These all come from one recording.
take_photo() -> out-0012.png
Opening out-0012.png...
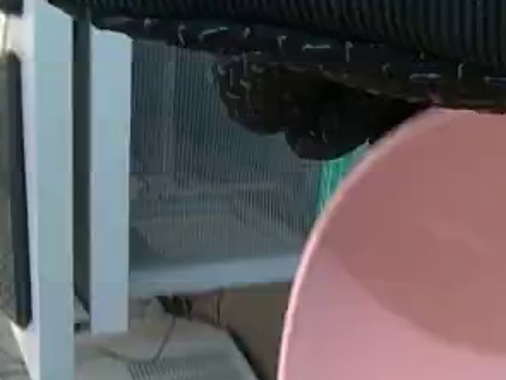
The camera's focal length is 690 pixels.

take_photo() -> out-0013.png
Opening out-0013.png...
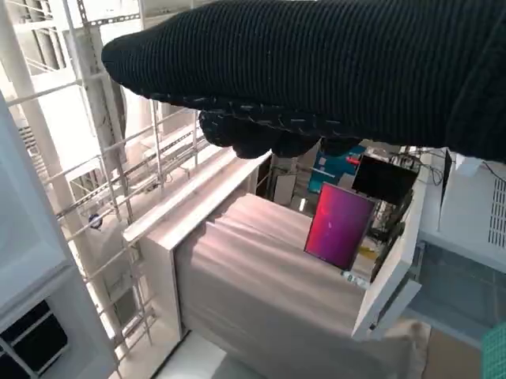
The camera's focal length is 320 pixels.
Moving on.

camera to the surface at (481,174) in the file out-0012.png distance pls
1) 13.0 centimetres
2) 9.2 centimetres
1
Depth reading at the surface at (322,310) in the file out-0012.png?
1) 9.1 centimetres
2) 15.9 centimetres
2
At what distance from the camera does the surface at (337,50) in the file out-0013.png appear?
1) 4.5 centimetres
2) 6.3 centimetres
2
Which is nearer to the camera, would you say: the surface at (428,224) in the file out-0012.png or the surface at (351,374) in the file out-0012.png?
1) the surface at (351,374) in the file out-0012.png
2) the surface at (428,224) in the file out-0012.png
2
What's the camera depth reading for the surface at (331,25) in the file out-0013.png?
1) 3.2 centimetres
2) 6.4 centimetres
2
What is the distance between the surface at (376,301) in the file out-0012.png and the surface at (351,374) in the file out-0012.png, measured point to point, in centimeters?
2.0 centimetres
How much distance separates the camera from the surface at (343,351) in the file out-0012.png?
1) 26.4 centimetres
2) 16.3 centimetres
2
